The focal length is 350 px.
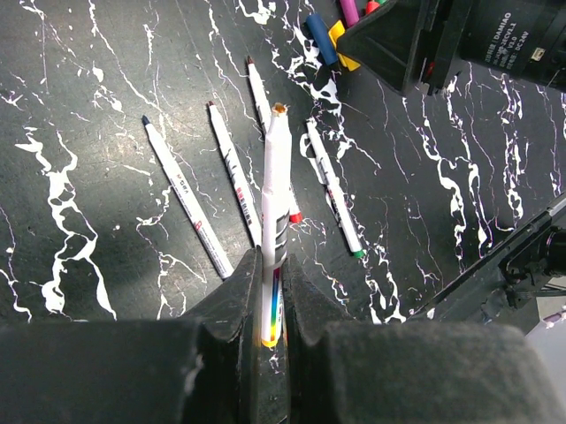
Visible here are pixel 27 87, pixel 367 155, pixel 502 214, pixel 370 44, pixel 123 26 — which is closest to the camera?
pixel 27 87

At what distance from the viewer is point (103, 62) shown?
0.741ft

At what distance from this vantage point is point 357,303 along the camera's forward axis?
32.7 centimetres

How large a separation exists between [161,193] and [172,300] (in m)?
0.078

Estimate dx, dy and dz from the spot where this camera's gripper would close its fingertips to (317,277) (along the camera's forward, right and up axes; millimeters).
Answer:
(157, 38, -37)

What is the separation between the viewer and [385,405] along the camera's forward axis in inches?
1.15

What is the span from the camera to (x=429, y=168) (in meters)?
0.363

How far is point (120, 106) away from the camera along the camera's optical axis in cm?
23.1

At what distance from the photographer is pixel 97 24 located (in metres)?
0.223

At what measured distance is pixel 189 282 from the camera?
0.839ft

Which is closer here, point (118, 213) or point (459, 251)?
point (118, 213)

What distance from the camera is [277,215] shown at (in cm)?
12.0

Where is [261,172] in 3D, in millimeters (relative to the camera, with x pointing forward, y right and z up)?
(278, -12, 33)

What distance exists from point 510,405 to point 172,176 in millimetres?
234

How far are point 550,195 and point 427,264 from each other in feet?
0.820

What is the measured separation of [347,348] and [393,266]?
33.1 centimetres

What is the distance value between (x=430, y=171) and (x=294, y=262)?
0.944 ft

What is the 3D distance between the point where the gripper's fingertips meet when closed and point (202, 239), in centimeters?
11.8

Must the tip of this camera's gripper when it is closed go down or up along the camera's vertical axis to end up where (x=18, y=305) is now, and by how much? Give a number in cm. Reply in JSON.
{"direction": "down", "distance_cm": 3.7}

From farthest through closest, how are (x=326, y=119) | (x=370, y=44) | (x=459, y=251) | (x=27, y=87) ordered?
(x=459, y=251), (x=326, y=119), (x=370, y=44), (x=27, y=87)

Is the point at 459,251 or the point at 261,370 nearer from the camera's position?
the point at 261,370

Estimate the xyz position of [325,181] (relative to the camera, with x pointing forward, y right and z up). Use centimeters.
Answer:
(30.2, 4.2, 2.8)

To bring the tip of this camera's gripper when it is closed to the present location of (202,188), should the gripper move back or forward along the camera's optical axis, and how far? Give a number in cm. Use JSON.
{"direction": "forward", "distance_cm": 10.8}

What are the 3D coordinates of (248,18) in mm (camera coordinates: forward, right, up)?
(269, -22, 152)

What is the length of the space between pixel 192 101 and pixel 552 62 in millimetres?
223

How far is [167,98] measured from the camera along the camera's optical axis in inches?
9.62

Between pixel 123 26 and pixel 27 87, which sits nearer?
pixel 27 87
